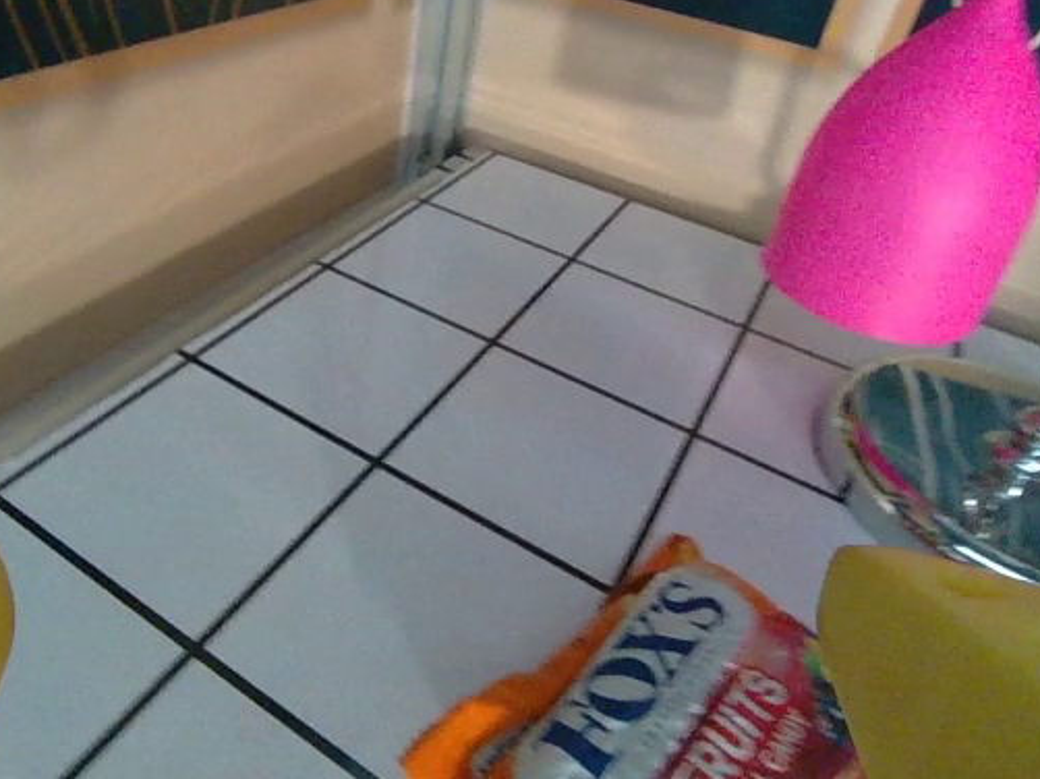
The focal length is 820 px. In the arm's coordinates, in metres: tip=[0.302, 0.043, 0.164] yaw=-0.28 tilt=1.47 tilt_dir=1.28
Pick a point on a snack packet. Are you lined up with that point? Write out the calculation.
Snack packet: at (655, 705)
Spot straight below the gripper: below the picture
Offset right in the picture: about 0.082 m
Offset up in the picture: about 0.063 m
Picture right, in the arm's axes = (cos(yaw), sin(yaw)) = (cos(-0.28), sin(-0.28)) = (0.961, -0.276)
Picture up, in the arm's axes = (-sin(yaw), cos(yaw)) = (0.276, 0.961)
Move = offset right * picture right + offset up * picture up = 0.082 * (0.961, -0.276) + 0.063 * (0.276, 0.961) = (0.096, 0.038) m
Goal = tip + move = (0.302, 0.043) + (0.096, 0.038) = (0.398, 0.081) m
Length of the move = sqrt(0.096^2 + 0.038^2) = 0.103 m
Lined up (within 0.02 m)? 0.103 >= 0.02, so no
